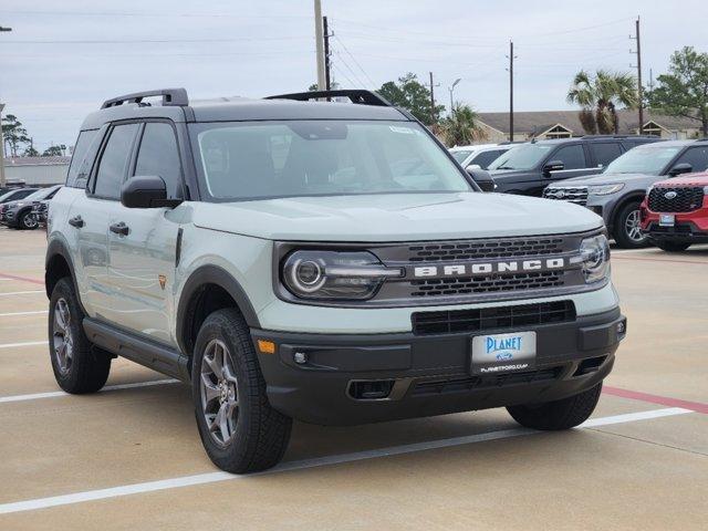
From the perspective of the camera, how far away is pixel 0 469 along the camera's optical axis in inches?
240

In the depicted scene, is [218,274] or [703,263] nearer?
[218,274]

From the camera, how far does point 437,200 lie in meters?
6.34

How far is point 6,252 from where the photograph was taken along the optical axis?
27297mm

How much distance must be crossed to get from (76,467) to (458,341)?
2.07 m

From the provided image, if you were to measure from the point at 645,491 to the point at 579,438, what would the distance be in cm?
107

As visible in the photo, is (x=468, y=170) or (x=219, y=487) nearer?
(x=219, y=487)

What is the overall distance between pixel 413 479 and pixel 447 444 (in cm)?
73

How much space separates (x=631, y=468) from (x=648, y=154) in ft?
52.6

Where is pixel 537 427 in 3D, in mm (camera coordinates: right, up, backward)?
(991, -877, -6645)

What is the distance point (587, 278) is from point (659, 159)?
15529mm

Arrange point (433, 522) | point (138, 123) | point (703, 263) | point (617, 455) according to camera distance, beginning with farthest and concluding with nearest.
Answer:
point (703, 263), point (138, 123), point (617, 455), point (433, 522)

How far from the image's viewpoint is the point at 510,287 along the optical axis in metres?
5.64

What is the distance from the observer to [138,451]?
6.42 metres

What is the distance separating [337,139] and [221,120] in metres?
0.67

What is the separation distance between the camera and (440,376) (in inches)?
213

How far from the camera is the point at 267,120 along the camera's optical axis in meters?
6.86

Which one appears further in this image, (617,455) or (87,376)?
(87,376)

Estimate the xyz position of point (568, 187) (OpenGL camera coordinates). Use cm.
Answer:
(368, 134, -2112)

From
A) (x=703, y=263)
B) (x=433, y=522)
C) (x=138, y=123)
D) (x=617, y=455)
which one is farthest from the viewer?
(x=703, y=263)

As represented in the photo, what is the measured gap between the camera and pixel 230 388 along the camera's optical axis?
5.78 meters

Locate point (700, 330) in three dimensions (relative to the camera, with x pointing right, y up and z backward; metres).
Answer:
(2.92, -0.54, -10.32)

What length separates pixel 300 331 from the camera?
17.5 ft
